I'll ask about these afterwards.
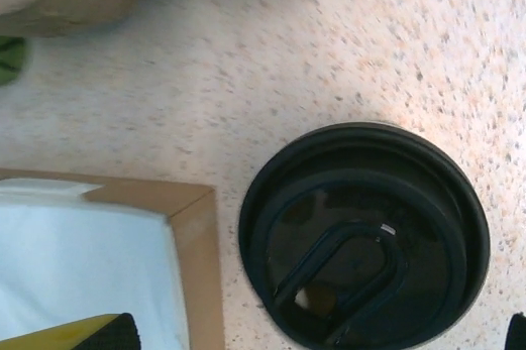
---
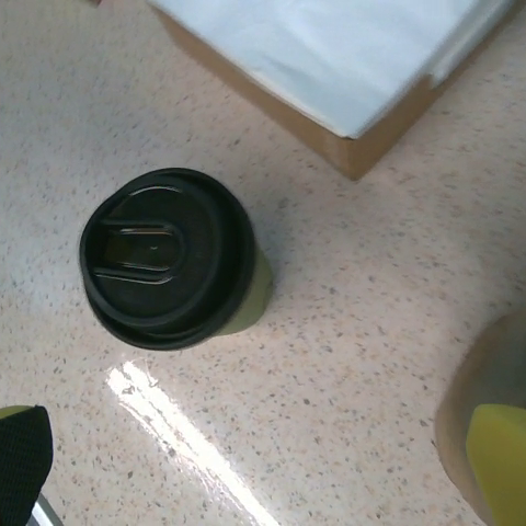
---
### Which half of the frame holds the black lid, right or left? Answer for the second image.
left

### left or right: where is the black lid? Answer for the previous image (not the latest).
right

